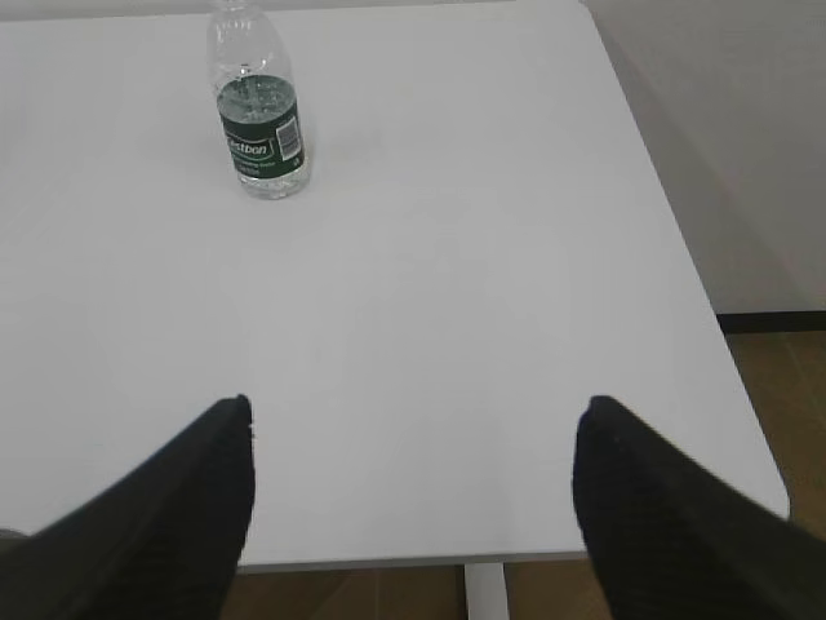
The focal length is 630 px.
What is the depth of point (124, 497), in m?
0.082
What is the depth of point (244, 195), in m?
0.525
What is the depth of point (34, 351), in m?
0.423
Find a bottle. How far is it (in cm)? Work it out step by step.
Position in the image: (253, 89)
Edge pixels: (217, 105), (295, 89)
Span in the image = √((295 - 217)² + (105 - 89)²) = 80 px
Physical span ≈ 5.7 cm
Distance from the camera = focal length · physical span / span in the image = 630 · 5.7 / 80 = 44.9 cm
